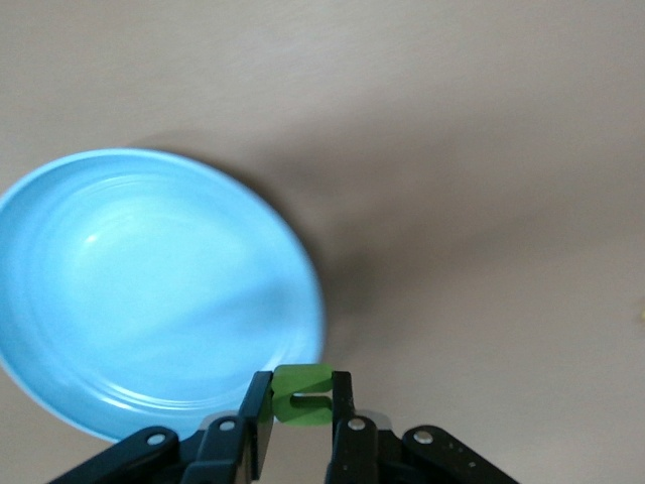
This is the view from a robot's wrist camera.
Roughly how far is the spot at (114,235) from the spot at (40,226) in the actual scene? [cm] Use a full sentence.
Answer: The direct distance between the spot at (114,235) and the spot at (40,226) works out to 4.0 centimeters.
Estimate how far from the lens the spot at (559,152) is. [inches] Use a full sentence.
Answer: Measured from the camera, the spot at (559,152) is 8.6 inches away.
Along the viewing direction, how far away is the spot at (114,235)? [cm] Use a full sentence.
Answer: The range from the camera to the spot at (114,235) is 23.0 centimeters.
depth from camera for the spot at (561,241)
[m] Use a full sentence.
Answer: Along the camera's viewing axis, the spot at (561,241) is 0.236 meters out.
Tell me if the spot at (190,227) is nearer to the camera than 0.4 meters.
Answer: yep
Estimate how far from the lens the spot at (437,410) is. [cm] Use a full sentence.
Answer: In camera coordinates, the spot at (437,410) has a depth of 27.8 centimeters.
